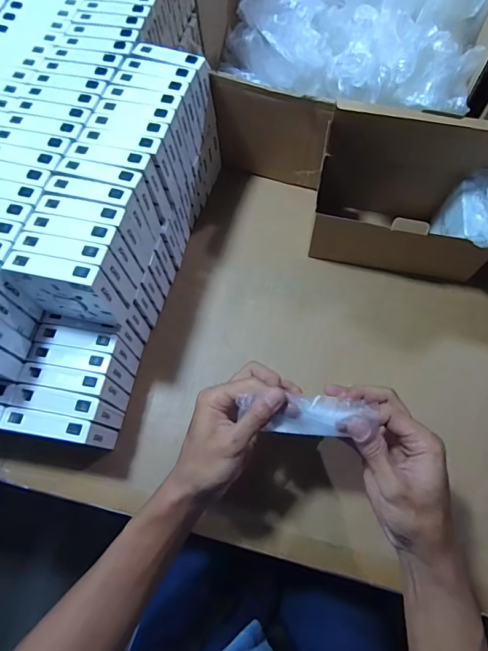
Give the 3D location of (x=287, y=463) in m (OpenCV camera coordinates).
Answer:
(0.049, 0.152, 0.453)

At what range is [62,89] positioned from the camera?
0.44 meters

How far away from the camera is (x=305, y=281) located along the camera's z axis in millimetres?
538

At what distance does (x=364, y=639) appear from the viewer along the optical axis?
1.529 ft

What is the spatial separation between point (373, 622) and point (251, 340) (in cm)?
35.3

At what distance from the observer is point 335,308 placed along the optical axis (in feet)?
1.71

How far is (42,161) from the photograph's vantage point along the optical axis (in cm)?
40.5

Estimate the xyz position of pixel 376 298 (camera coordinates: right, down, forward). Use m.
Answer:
(0.173, -0.036, 0.524)

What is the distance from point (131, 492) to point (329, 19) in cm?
56.2

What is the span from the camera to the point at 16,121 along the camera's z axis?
1.408 feet

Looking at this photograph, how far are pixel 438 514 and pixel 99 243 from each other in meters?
0.36

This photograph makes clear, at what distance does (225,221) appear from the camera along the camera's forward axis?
0.58 metres

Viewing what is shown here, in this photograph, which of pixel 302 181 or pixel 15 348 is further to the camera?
pixel 302 181

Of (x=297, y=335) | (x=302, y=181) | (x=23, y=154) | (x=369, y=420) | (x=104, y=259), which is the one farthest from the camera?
(x=302, y=181)

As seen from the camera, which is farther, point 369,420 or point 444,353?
point 444,353

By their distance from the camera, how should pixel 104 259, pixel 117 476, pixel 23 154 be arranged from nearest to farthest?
pixel 104 259 < pixel 23 154 < pixel 117 476

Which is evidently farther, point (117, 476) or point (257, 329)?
point (257, 329)

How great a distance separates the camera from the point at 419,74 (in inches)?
15.91

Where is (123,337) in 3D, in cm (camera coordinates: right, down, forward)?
(-12.9, 1.2, 44.6)

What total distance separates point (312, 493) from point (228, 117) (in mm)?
472

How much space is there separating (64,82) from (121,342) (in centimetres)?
29.2

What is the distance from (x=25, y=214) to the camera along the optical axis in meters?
0.38

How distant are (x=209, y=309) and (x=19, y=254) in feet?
0.74
